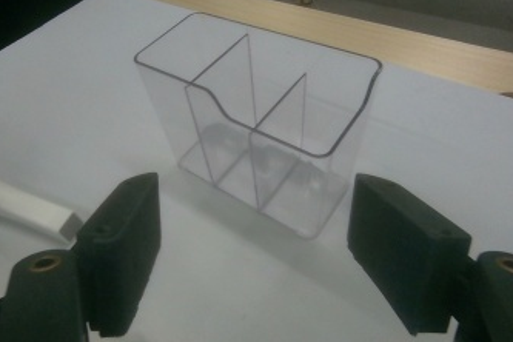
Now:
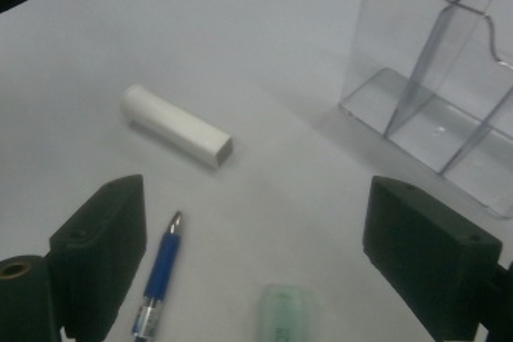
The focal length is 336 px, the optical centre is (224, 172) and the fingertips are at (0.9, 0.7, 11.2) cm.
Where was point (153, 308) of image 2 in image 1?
out of view
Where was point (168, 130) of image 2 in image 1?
[17, 216]
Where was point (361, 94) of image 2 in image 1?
[194, 151]
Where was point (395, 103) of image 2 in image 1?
[221, 155]
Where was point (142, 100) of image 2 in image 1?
out of view
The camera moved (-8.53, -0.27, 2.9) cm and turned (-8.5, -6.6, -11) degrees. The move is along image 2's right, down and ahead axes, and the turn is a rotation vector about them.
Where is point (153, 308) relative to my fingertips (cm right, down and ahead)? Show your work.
In image 1: out of view, so can't triangulate
Depth by eye ≈ 18.4 cm
Right of the camera = (x - centre x) × depth / focal length = (153 - 224) × 18.4 / 336 = -3.9 cm
Down from the camera = (y - centre y) × depth / focal length = (308 - 172) × 18.4 / 336 = 7.4 cm
Offset = (right, down, depth) - fingertips = (-3.9, 7.4, 18.4) - (0.9, 0.7, 11.2) = (-4.8, 6.7, 7.2) cm
Between the fingers? no
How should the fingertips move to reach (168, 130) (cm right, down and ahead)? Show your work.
In image 1: (17, 216)
Lens distortion: small
With the camera's turn undone = (17, 216) rotated by (8.5, 6.6, 11) degrees = (67, 131)
Parallax in x = 67 - 168 = -101 px
Pixels from centre = 67 - 224 = -157 px
Depth = (focal length × move right - pixels from centre × move ahead) / parallax = (336 × (-8.53) - (-157) × 2.9) / (-101) = (-2866.08 - (-455.3)) / (-101) = -2410.78 / (-101) = 23.9 cm
Right of the camera = (x - centre x) × depth / focal length = (168 - 224) × 23.9 / 336 = -4.0 cm
Down from the camera = (y - centre y) × depth / focal length = (130 - 172) × 23.9 / 336 = -3.0 cm
Offset = (right, down, depth) - fingertips = (-4.0, -3.0, 23.9) - (0.9, 0.7, 11.2) = (-4.9, -3.7, 12.7) cm
Between the fingers? no
